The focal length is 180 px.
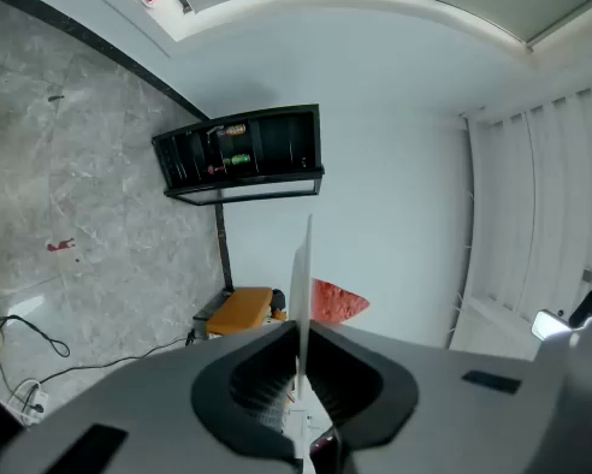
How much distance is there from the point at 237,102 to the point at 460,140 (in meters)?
2.178

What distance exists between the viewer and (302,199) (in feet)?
5.428

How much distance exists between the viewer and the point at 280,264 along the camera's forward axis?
1.787m

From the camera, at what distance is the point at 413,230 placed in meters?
1.566

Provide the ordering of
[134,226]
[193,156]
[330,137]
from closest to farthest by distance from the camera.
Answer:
1. [134,226]
2. [193,156]
3. [330,137]

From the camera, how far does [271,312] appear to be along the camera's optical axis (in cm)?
170.1

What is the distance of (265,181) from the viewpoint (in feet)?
3.365

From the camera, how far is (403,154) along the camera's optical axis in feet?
4.780

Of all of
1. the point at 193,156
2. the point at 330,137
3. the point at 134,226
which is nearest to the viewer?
the point at 134,226

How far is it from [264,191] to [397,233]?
1.277 meters

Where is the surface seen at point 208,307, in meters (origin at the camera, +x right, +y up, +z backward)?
(-0.825, -0.668, -1.572)

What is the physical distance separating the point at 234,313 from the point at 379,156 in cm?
191.9

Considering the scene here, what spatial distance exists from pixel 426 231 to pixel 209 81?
221.4 centimetres

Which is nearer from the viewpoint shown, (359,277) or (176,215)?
(176,215)

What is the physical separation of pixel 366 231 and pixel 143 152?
1836mm

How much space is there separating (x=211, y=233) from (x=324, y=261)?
114.1 centimetres

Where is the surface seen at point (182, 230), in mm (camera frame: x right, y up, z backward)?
(-882, 49, -1283)

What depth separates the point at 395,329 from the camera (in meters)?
1.751

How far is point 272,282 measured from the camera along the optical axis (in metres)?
1.834

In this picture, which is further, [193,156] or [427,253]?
[427,253]

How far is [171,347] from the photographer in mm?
1021

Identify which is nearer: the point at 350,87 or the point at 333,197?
the point at 350,87

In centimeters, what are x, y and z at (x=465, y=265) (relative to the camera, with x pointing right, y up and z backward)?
(183.9, -31.8, -153.5)
